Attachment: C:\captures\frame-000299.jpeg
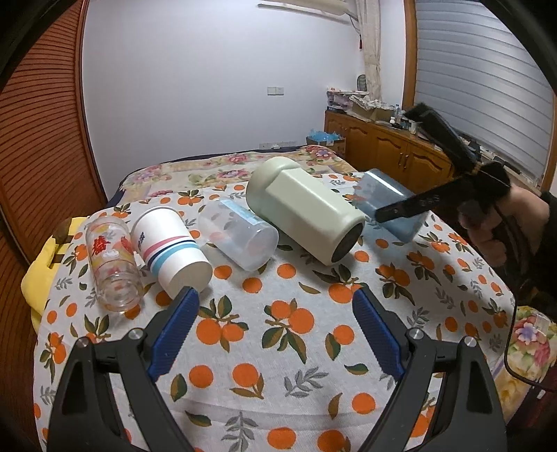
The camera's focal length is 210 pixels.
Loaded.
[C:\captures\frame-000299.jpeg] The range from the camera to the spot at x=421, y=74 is 4 ft.
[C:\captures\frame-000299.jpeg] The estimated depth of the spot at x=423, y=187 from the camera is 4 ft.
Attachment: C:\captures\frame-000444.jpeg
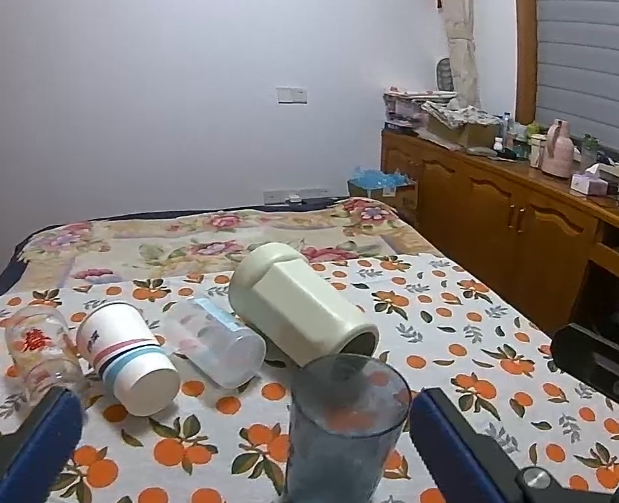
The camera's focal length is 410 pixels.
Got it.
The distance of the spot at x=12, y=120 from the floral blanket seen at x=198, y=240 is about 5 ft.
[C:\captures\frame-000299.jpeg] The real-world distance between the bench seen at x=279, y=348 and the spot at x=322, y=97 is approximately 8 ft.
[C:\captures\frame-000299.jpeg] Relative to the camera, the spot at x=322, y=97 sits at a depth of 7 ft.
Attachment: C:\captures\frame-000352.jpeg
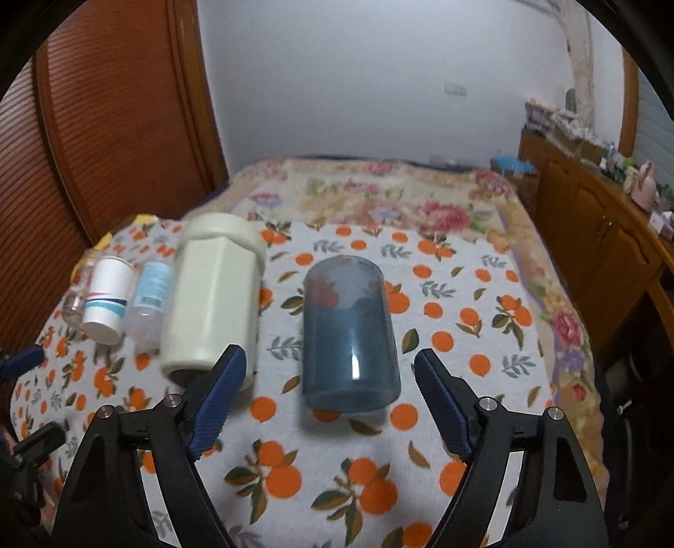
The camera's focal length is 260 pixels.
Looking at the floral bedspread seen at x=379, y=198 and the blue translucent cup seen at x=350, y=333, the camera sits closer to the blue translucent cup.
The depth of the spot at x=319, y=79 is 5 ft.
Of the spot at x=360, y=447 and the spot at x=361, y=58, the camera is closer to the spot at x=360, y=447.
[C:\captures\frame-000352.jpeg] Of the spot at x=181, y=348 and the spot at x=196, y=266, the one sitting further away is the spot at x=196, y=266.
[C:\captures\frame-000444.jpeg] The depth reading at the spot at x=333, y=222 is 5 ft.
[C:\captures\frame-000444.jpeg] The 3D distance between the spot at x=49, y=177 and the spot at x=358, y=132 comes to 6 ft.
